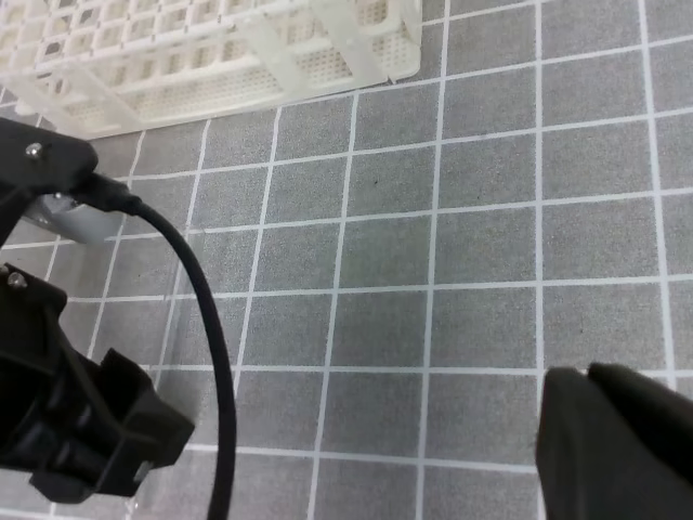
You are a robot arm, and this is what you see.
**I'm checking: the point at (234, 429) further than 20 cm from the camera? Reply YES or NO.**
YES

**Depth estimate for the point at (435, 225), please. I need it in cm.**
30.7

**Depth reading at the point at (177, 326), in cm?**
34.2

**Pick the farther one: the point at (484, 345) or the point at (178, 315).**
point at (178, 315)

**what is distance of the point at (226, 436) to the camera
I need it in cm.**
30.8

**Estimate the camera's range to the point at (325, 410). I need it in cm.**
29.5

